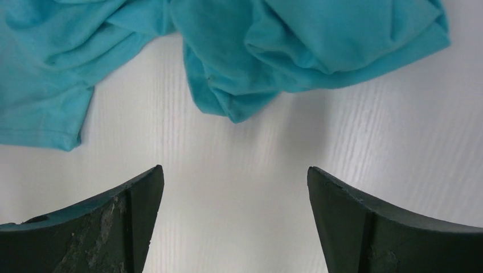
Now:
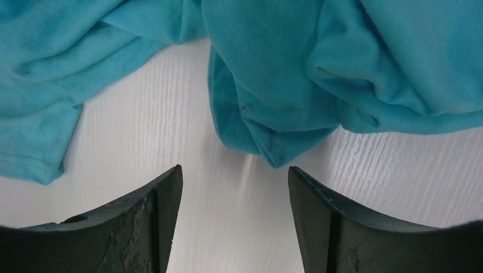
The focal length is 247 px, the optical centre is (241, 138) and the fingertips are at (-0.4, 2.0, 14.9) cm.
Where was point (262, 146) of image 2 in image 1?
[225, 108]
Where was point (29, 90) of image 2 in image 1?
[53, 77]
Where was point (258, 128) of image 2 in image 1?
[221, 94]
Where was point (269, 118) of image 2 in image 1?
[227, 85]
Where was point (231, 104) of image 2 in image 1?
[202, 77]
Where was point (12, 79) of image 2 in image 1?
[42, 69]
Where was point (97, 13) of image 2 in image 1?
[102, 16]
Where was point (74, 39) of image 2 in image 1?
[87, 36]
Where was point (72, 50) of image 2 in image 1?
[85, 44]
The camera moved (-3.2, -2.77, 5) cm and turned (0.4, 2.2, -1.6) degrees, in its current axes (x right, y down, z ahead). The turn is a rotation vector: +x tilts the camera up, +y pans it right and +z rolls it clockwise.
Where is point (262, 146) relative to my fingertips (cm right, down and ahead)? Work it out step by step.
Match in image 1: (225, 108)
Lens distortion: small
Corrected for the turn = (225, 108) rotated by (-0.4, -2.2, 1.6) degrees = (216, 109)
Disparity in x = 216 − 262 = -46 px
Pixels from centre = 216 − 241 = -25 px
Depth = (focal length × move right − pixels from centre × move ahead) / disparity = (247 × (-3.2) − (-25) × 5) / (-46) = (-790.4 − (-125)) / (-46) = -665.4 / (-46) = 14.5 cm
Right of the camera = (x − centre x) × depth / focal length = (262 − 241) × 14.5 / 247 = 1.2 cm
Down from the camera = (y − centre y) × depth / focal length = (146 − 138) × 14.5 / 247 = 0.5 cm
Offset = (right, down, depth) − fingertips = (1.2, 0.5, 14.5) − (-0.4, 2.0, 14.9) = (1.6, -1.5, -0.4) cm
Is that point where the fingertips would close? maybe
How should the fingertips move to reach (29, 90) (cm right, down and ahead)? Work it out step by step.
Match in image 1: (53, 77)
Lens distortion: small
Corrected for the turn = (53, 77) rotated by (-0.4, -2.2, 1.6) degrees = (40, 71)
Disparity in y = 71 − 90 = -19 px
Pixels from centre = 71 − 138 = -67 px
Depth = (focal length × move down − pixels from centre × move ahead) / disparity = (247 × (-2.77) − (-67) × 5) / (-19) = (-684.19 − (-335)) / (-19) = -349.19 / (-19) = 18.4 cm
Right of the camera ≈ -16.1 cm
Down from the camera ≈ -3.6 cm
Offset = (right, down, depth) − fingertips = (-16.1, -3.6, 18.4) − (-0.4, 2.0, 14.9) = (-15.7, -5.6, 3.5) cm
Is that point where the fingertips would close? no
